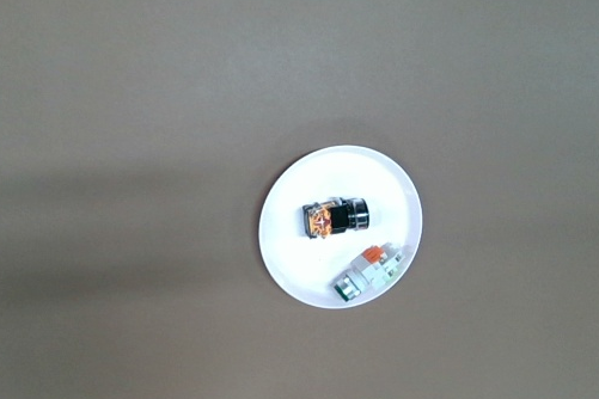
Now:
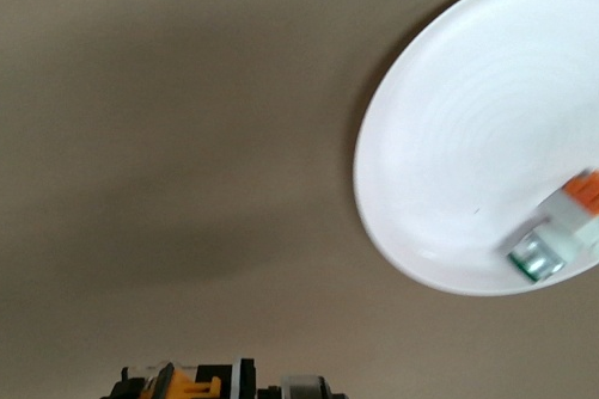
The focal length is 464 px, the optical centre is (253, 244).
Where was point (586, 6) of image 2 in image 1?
[365, 168]
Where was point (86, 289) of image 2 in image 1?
[86, 280]
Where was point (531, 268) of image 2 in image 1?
[345, 292]
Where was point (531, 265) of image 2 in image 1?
[345, 291]
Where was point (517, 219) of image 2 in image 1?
[340, 269]
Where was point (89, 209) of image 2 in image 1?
[105, 228]
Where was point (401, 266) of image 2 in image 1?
[278, 286]
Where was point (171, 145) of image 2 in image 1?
[164, 198]
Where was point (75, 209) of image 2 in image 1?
[97, 226]
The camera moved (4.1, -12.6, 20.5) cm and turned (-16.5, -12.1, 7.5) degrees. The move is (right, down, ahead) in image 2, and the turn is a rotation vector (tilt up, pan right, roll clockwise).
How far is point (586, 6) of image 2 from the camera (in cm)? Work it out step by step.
Match in image 1: (365, 168)
Lens distortion: small
Corrected for the turn = (365, 168) rotated by (16.5, 12.1, -7.5) degrees = (472, -18)
Shift in x = 472 - 586 = -114 px
Pixels from centre = 472 - 253 = 219 px
Depth = (focal length * move right - pixels from centre * move ahead) / shift = (464 * 4.1 - 219 * 20.5) / (-114) = (1902.4 - 4489.5) / (-114) = -2587.1 / (-114) = 22.7 cm
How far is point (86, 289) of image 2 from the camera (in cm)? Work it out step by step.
Match in image 1: (86, 280)
Lens distortion: small
Corrected for the turn = (86, 280) rotated by (16.5, 12.1, -7.5) degrees = (186, 161)
Shift in y = 161 - 289 = -128 px
Pixels from centre = 161 - 244 = -83 px
Depth = (focal length * move down - pixels from centre * move ahead) / shift = (464 * (-12.6) - (-83) * 20.5) / (-128) = (-5846.4 - (-1701.5)) / (-128) = -4144.9 / (-128) = 32.4 cm
